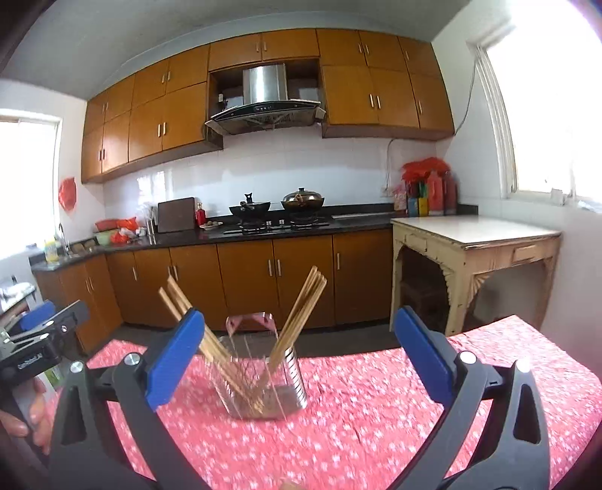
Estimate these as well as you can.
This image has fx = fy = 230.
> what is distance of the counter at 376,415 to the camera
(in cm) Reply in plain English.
Relative to the camera, the counter at 376,415 sits at a depth of 29.4cm.
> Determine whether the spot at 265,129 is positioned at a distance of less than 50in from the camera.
Nope
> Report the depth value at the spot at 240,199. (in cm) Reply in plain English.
The camera sees the spot at 240,199 at a depth of 194.9cm.
